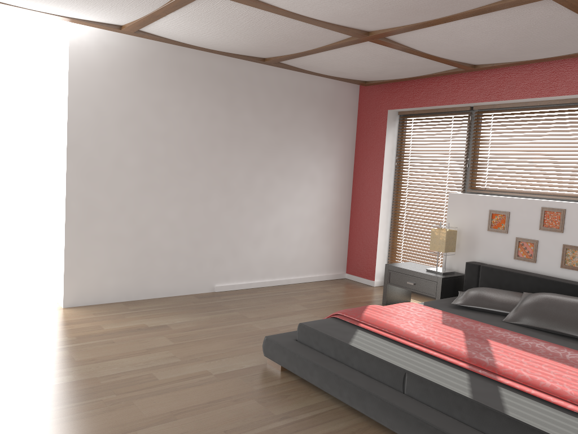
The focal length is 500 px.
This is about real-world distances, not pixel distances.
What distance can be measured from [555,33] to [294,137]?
2.93 m

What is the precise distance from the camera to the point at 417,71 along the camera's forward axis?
4.84 meters

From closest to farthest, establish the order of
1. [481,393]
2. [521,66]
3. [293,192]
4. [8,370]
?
[481,393]
[8,370]
[521,66]
[293,192]

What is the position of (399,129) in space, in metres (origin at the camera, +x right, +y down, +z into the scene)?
(1.31, -1.04, 5.95)

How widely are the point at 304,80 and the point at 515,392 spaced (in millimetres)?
4164

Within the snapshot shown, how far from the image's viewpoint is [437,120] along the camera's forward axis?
5538 mm

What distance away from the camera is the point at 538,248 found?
4.36 m

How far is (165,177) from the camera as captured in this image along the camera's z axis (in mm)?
4829

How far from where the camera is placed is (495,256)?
184 inches

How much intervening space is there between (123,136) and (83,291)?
1.43 metres

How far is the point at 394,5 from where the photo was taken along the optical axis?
2956mm

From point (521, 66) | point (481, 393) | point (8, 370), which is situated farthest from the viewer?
point (521, 66)

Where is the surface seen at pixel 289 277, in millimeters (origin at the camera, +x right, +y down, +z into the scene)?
(10, 714, 5887)

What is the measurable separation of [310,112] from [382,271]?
2098 millimetres

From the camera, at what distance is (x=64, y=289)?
14.4ft

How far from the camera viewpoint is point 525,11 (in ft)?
10.0

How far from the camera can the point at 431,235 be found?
4.90 m

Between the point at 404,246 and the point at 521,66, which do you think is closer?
the point at 521,66

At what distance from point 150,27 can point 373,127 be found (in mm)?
2990

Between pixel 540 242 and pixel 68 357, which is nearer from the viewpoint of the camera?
pixel 68 357

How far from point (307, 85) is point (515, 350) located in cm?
381

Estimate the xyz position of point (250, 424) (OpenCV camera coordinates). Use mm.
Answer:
(-199, 1070, 2581)

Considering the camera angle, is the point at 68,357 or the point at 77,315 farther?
the point at 77,315
